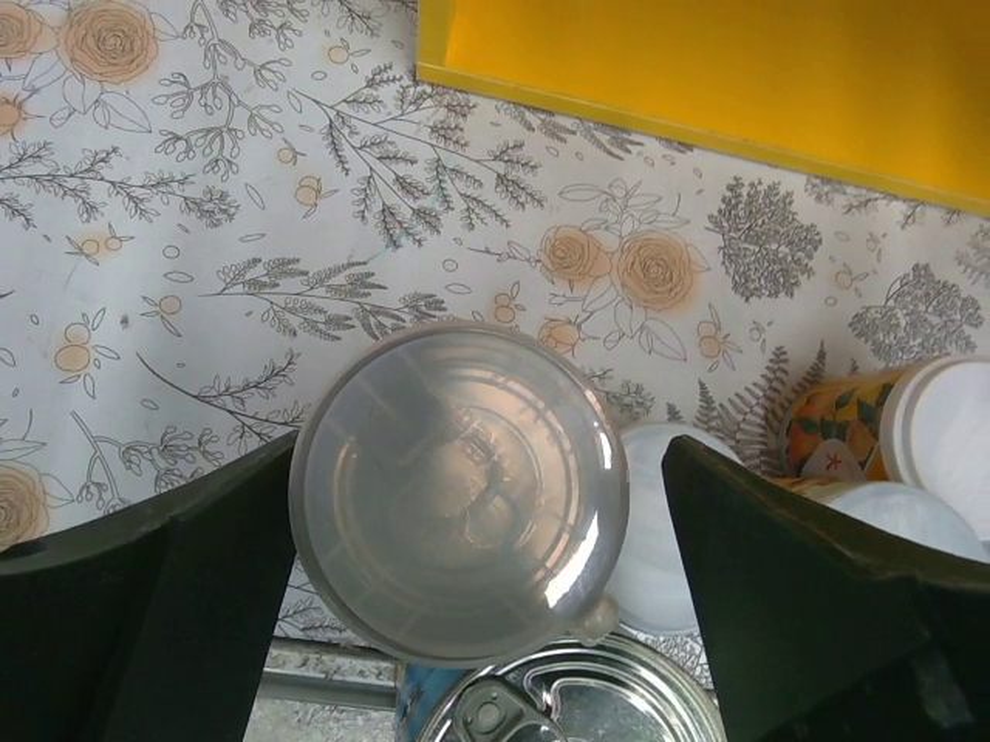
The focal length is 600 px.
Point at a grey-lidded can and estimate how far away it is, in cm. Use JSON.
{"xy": [610, 691], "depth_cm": 14.5}
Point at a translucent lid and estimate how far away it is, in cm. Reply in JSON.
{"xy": [458, 495], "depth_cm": 11.3}
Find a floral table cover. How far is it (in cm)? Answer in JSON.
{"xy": [242, 197], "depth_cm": 25.6}
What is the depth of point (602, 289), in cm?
27.5
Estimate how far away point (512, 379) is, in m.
0.118
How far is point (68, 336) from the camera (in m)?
0.239
